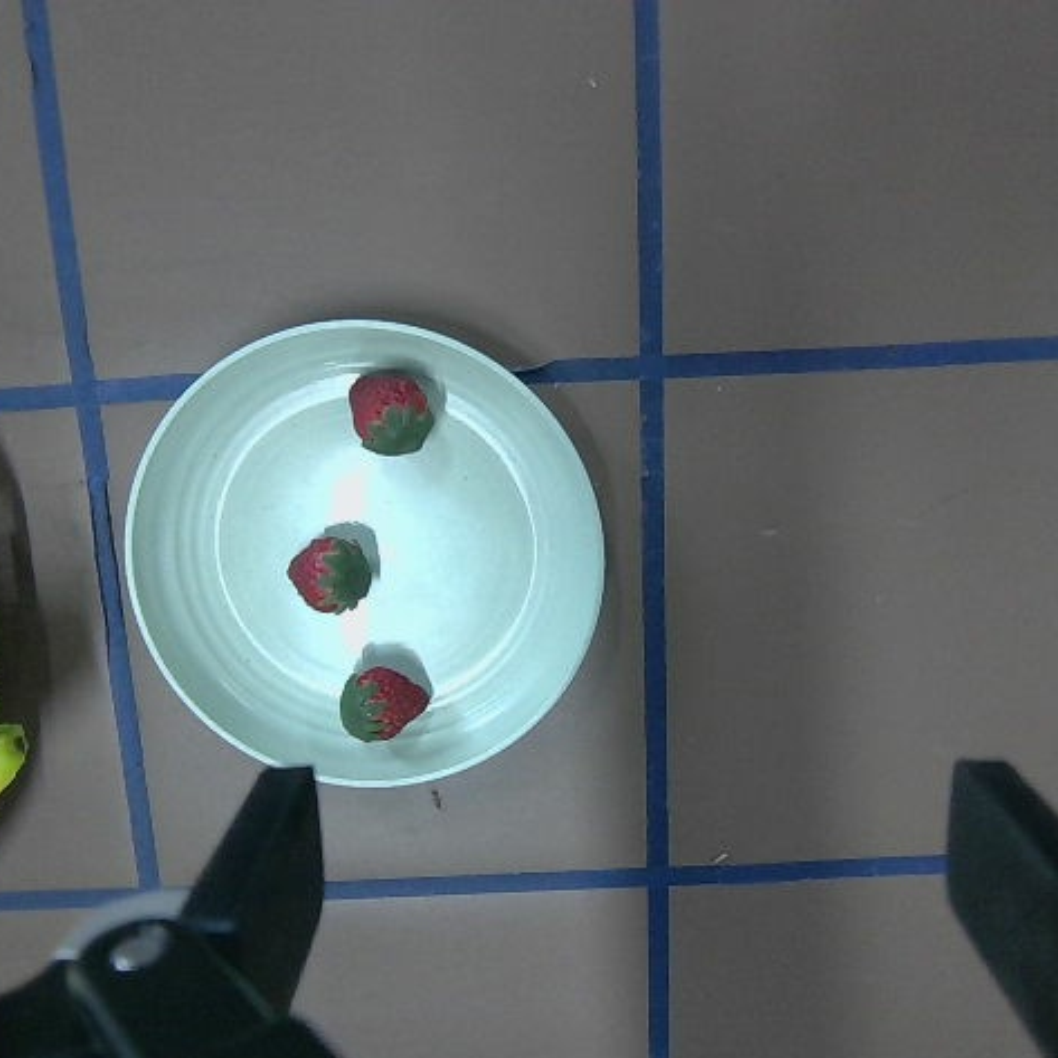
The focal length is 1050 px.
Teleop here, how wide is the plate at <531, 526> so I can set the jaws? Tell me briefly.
19.7 cm, roughly.
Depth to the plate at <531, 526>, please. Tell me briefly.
Close to 44.4 cm.
